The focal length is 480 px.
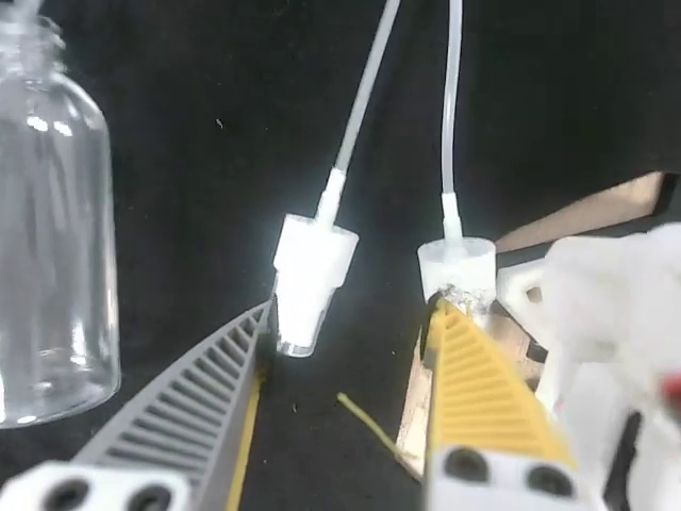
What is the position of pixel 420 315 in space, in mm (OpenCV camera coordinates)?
(33, 24, 172)

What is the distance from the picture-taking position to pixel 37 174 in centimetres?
16.8

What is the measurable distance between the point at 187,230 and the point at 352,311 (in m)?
0.066

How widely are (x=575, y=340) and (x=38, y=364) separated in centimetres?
17.2

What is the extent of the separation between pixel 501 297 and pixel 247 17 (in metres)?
0.132

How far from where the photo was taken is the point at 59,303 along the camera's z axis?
169 mm

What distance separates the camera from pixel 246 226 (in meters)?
0.173

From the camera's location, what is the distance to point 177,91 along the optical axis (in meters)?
0.174

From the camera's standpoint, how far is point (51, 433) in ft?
0.576

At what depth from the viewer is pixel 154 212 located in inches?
6.87

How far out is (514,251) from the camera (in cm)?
17.2

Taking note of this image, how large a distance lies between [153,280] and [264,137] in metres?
0.065

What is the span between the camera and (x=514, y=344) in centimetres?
17.3

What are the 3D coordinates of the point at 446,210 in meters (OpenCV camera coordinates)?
(0.042, -0.013, 0.170)
